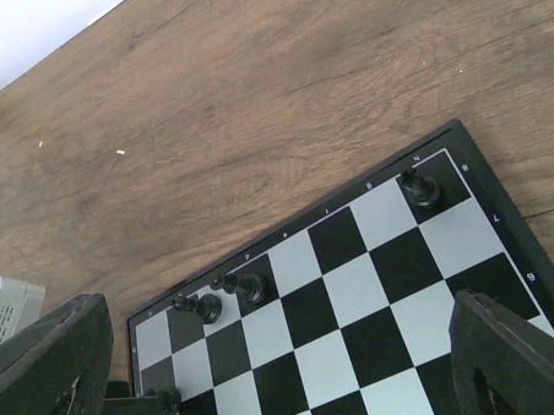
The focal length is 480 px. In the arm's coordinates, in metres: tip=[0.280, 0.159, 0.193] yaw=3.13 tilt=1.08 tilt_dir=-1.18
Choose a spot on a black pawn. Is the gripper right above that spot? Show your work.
Black pawn: at (207, 306)
Going straight down, the gripper lands at: (507, 379)
Offset right in the image ≈ -0.166 m
Offset up in the image ≈ 0.047 m
Image right, in the arm's axes = (cos(yaw), sin(yaw)) = (cos(3.13), sin(3.13)) = (-1.000, 0.012)
Image up, in the arm's axes = (-sin(yaw), cos(yaw)) = (-0.012, -1.000)
Move = offset right × image right + offset up × image up = -0.166 × (-1.000, 0.012) + 0.047 × (-0.012, -1.000) = (0.165, -0.049) m
Goal = tip + move = (0.280, 0.159) + (0.165, -0.049) = (0.445, 0.110) m
Length of the move = √(0.165² + (-0.049)²) = 0.172 m
Lined up (within 0.02 m)? 0.172 ≥ 0.02, so no
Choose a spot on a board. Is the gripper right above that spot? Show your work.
Board: at (341, 360)
Going straight down, the gripper lands at: (507, 379)
Offset right in the image ≈ -0.077 m
Offset up in the image ≈ 0.011 m
Image right, in the arm's axes = (cos(yaw), sin(yaw)) = (cos(3.13), sin(3.13)) = (-1.000, 0.012)
Image up, in the arm's axes = (-sin(yaw), cos(yaw)) = (-0.012, -1.000)
Move = offset right × image right + offset up × image up = -0.077 × (-1.000, 0.012) + 0.011 × (-0.012, -1.000) = (0.077, -0.012) m
Goal = tip + move = (0.280, 0.159) + (0.077, -0.012) = (0.357, 0.147) m
Length of the move = √(0.077² + (-0.012)²) = 0.078 m
Lined up (within 0.02 m)? 0.078 ≥ 0.02, so no
